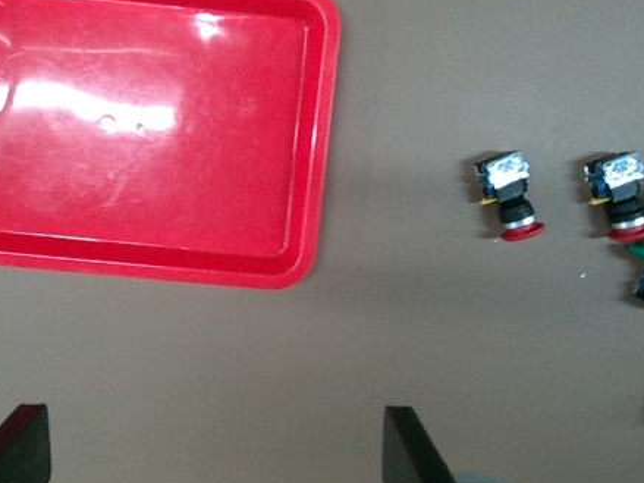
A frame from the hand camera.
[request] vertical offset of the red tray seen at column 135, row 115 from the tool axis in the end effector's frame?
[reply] up by 5.1 inches
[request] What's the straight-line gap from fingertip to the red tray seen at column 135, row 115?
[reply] 15.5 inches
